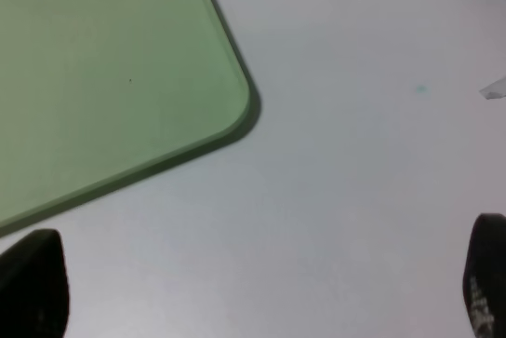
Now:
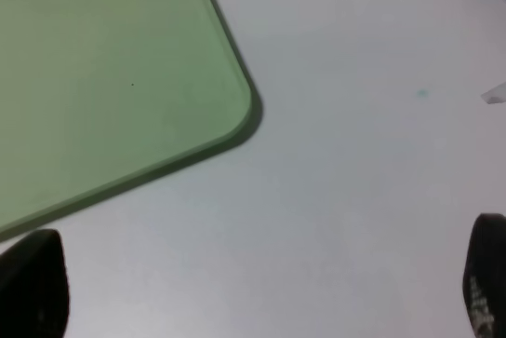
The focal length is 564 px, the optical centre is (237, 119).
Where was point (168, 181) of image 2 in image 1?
[166, 177]
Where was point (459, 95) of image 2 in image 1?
[458, 91]
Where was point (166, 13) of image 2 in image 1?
[164, 9]
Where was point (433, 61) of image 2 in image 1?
[432, 57]
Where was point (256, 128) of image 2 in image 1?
[254, 123]
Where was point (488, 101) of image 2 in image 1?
[487, 96]
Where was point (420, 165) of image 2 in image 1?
[419, 160]
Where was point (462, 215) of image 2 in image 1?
[461, 211]
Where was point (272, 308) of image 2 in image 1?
[270, 304]
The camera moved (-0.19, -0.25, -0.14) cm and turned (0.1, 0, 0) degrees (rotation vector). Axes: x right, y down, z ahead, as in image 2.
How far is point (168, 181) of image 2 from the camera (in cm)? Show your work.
Same point in image 1: (166, 177)
Lens distortion: small
With the camera's turn undone = (166, 177) rotated by (-0.1, 0, 0) degrees = (166, 178)
Parallax in y = 178 − 181 = -3 px, too small to triangulate
Estimated depth ≈ 40.7 cm
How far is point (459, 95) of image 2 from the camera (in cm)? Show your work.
Same point in image 1: (458, 91)
Lens distortion: small
With the camera's turn undone = (458, 91) rotated by (-0.1, 0, 0) degrees = (458, 92)
Parallax in y = 92 − 95 = -3 px, too small to triangulate
Estimated depth ≈ 39.6 cm
